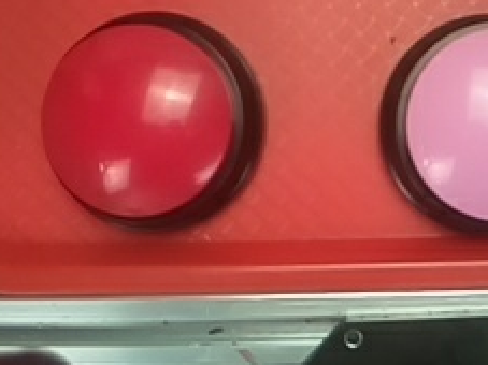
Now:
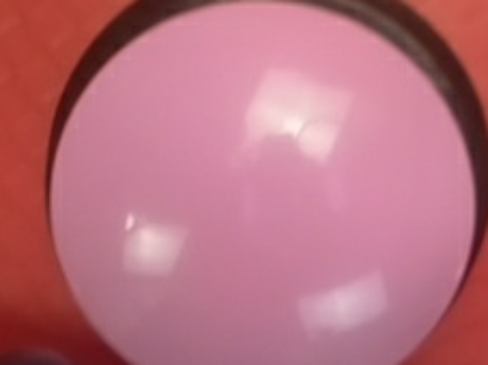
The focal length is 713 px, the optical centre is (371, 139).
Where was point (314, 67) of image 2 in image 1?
out of view
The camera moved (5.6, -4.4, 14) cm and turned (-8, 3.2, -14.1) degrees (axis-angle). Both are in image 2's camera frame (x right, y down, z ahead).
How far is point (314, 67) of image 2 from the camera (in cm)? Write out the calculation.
Same point in image 1: out of view, so can't triangulate
Depth ≈ 11.4 cm
